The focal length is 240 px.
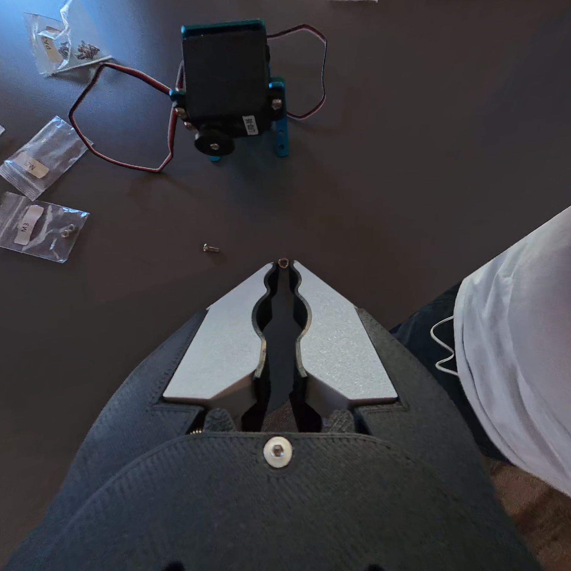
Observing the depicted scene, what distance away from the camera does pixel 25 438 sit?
0.479ft

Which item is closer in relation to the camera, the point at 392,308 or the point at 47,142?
the point at 392,308

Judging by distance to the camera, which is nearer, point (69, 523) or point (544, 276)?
point (69, 523)

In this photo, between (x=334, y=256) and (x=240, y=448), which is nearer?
(x=240, y=448)

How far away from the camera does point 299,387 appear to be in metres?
0.075

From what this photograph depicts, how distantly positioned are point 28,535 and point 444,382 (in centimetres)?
37.9

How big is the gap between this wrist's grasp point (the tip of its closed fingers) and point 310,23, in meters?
0.201

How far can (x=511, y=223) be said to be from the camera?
156mm

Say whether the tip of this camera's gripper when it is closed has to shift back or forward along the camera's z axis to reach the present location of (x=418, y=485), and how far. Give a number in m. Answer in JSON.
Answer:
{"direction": "back", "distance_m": 0.107}

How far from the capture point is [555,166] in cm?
16.1

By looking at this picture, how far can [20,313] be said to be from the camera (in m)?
0.161

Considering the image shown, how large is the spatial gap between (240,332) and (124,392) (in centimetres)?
3.6

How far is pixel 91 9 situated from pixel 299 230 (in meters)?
0.273

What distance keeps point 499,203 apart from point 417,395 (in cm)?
16.5

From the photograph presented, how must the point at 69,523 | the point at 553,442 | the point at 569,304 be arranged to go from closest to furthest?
the point at 69,523, the point at 569,304, the point at 553,442

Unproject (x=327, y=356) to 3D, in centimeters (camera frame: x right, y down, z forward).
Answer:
(1.3, 2.2, 7.6)

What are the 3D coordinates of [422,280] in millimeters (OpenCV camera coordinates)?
(87, -3, 152)

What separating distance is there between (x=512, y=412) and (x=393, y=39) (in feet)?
1.058

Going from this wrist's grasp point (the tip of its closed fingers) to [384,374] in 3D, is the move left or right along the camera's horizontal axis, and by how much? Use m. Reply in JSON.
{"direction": "right", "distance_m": 0.029}

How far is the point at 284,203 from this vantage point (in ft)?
0.547

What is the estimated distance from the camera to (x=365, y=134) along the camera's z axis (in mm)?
173

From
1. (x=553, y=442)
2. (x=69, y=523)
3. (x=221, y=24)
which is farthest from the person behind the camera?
(x=553, y=442)

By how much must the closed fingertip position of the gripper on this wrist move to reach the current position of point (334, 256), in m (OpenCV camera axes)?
(0.033, -0.005, 0.005)

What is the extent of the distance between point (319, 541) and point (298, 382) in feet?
0.124

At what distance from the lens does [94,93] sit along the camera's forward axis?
7.54 inches

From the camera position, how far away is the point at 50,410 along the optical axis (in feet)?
0.487

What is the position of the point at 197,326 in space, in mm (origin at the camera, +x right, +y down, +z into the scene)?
(-32, 15, 88)
